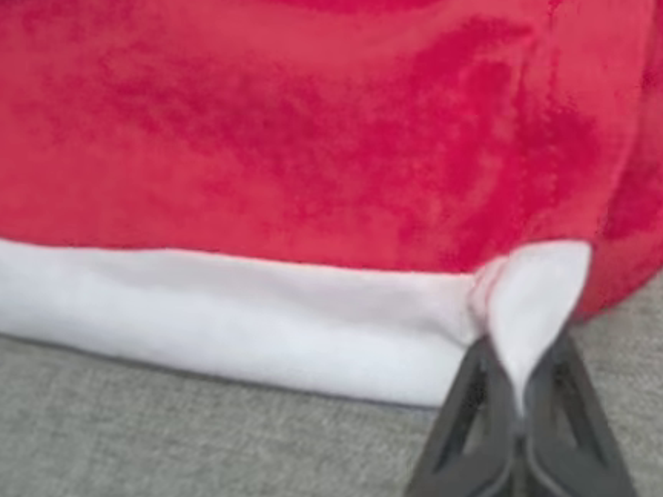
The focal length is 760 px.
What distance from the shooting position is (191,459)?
10.6cm

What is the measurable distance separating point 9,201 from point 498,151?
0.252 feet

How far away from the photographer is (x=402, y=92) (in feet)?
0.374

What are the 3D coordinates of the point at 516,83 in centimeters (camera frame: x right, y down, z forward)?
(2.6, -2.4, 10.8)

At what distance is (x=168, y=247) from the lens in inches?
4.72

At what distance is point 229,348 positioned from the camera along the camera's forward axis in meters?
0.112

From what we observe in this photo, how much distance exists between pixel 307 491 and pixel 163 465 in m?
0.020

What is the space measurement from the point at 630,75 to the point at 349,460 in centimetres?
6.5

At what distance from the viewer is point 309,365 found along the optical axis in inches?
4.19

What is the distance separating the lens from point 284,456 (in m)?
0.102

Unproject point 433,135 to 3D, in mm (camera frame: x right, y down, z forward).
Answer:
(15, -16, 111)

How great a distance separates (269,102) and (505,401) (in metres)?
0.062

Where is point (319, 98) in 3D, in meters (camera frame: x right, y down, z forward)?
(-0.002, -0.022, 0.118)

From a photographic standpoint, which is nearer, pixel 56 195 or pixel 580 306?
pixel 580 306

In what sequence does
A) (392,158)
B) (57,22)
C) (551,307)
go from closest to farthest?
(551,307)
(392,158)
(57,22)

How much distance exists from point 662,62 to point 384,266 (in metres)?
0.053

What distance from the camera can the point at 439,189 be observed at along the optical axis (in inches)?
4.27

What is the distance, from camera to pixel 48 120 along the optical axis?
13.6cm

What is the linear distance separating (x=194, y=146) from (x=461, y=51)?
44 millimetres

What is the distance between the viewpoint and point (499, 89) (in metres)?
0.109

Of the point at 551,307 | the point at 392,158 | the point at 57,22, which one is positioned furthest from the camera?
the point at 57,22

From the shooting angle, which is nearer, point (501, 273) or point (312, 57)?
point (501, 273)

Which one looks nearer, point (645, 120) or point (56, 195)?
point (645, 120)
